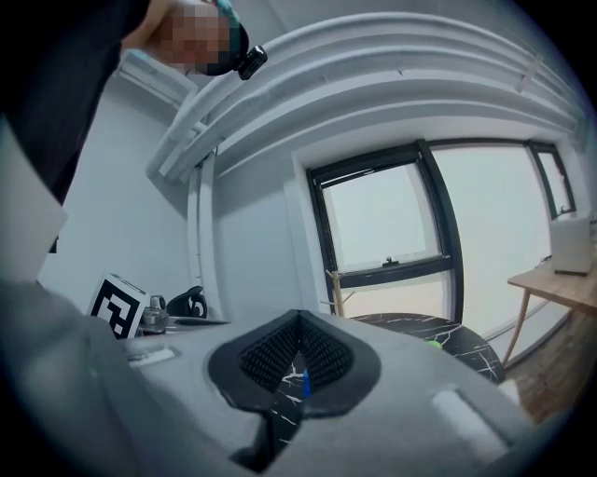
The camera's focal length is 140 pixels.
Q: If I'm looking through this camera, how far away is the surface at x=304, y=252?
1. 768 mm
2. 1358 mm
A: 1
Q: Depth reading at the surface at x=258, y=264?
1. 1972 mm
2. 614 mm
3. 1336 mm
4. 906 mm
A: 4
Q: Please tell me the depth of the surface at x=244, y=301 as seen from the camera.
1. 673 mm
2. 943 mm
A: 2
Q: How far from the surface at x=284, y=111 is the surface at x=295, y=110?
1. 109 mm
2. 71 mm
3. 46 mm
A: 2
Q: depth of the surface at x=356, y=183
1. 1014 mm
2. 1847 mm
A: 1
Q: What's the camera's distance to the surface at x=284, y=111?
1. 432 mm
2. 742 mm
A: 2
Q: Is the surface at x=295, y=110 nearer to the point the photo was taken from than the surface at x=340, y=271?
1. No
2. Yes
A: 2
